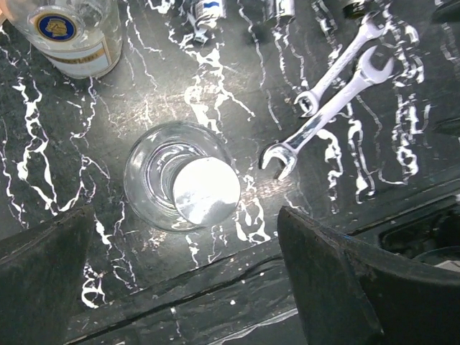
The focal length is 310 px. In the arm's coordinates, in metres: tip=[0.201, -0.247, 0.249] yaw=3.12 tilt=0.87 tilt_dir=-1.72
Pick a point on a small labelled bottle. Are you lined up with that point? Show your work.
Small labelled bottle: at (70, 28)
Spot straight below the gripper: (184, 212)
Offset right in the picture ≈ -0.073 m
Offset up in the picture ≈ 0.124 m
Picture right, in the arm's axes = (cos(yaw), sin(yaw)) = (cos(3.12), sin(3.12)) = (-1.000, 0.022)
Picture up, in the arm's axes = (-sin(yaw), cos(yaw)) = (-0.022, -1.000)
Move = offset right × picture right + offset up × picture up = -0.073 × (-1.000, 0.022) + 0.124 × (-0.022, -1.000) = (0.070, -0.126) m
New position = tip + move = (0.201, -0.247) + (0.070, -0.126) = (0.271, -0.373) m
Distance to move = √(0.070² + (-0.126)²) = 0.144 m
Lined up (within 0.02 m)? 0.144 ≥ 0.02, so no
